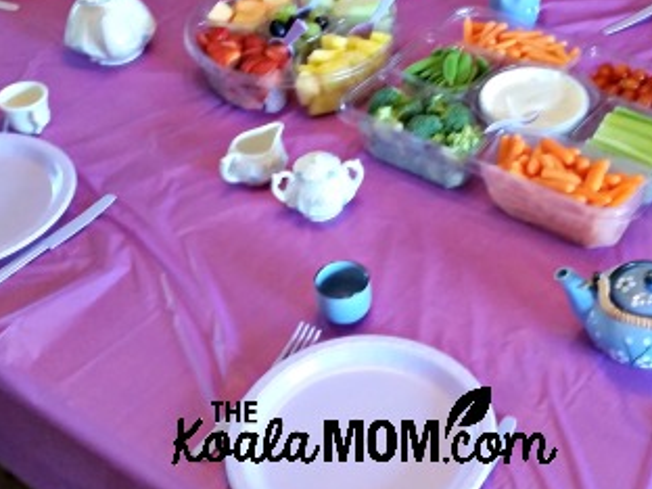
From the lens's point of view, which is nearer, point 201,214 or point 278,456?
point 278,456

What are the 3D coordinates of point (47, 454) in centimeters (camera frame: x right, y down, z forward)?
(-26, 20, 109)

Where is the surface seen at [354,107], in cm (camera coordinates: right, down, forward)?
(3, -16, 127)

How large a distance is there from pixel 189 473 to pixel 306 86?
20.3 inches

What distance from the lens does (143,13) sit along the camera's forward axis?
147 cm

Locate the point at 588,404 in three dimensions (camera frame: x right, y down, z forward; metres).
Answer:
(0.24, 0.15, 0.98)

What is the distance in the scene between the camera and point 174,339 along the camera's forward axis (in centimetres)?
110

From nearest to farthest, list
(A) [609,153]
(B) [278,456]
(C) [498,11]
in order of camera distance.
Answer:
(B) [278,456], (A) [609,153], (C) [498,11]

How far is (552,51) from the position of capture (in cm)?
130

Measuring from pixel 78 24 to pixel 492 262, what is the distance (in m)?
0.66

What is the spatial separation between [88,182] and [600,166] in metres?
0.58

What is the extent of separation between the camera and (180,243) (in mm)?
1197

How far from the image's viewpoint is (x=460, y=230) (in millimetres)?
1165

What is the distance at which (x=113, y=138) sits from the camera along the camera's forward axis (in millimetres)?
1348

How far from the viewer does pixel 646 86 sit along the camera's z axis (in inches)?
48.4

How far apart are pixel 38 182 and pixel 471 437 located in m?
0.61

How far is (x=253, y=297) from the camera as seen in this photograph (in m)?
1.13

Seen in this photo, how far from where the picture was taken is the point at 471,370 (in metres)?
1.03

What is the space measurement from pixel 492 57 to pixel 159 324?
51cm

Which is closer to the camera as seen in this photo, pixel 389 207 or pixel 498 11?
pixel 389 207

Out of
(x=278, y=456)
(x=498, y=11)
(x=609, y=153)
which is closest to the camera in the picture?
(x=278, y=456)

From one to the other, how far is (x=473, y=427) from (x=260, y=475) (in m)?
0.19

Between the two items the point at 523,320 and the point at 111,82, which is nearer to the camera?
the point at 523,320
